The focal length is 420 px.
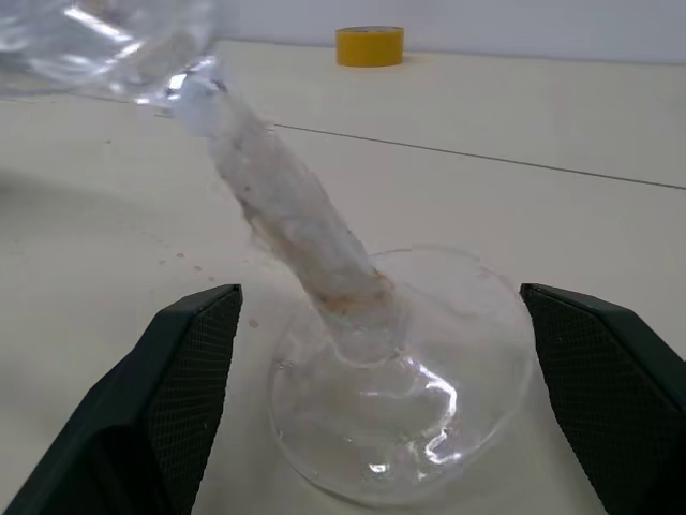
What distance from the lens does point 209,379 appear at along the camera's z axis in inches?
3.10

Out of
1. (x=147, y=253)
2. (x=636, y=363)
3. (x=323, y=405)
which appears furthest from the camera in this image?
(x=147, y=253)

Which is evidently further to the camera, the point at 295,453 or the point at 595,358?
the point at 295,453

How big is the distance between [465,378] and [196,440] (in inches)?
2.88

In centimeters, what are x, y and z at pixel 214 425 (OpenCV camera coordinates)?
(-2.4, 3.3, 8.2)

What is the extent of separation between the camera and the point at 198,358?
7.4cm

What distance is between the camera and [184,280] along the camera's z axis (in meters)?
0.168

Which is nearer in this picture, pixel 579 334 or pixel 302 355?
pixel 579 334

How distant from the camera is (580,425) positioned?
0.258 ft

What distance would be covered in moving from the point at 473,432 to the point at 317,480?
0.039 metres

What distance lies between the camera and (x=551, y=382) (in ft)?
0.289

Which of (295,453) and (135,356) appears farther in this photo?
(295,453)

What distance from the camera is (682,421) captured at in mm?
57

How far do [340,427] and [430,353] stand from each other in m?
0.034

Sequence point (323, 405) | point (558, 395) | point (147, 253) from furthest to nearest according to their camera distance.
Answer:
point (147, 253) → point (323, 405) → point (558, 395)

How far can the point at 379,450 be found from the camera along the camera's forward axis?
10.3cm

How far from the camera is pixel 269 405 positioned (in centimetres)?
11.4

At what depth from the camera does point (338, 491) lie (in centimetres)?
9.5

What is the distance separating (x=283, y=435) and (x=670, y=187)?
0.770 ft

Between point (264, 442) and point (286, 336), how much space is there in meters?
0.034

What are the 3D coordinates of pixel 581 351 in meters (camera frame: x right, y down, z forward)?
(0.046, 0.018, 0.078)

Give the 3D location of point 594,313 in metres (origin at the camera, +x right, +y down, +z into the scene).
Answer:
(0.046, 0.010, 0.075)

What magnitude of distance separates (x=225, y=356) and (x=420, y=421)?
5.3 cm
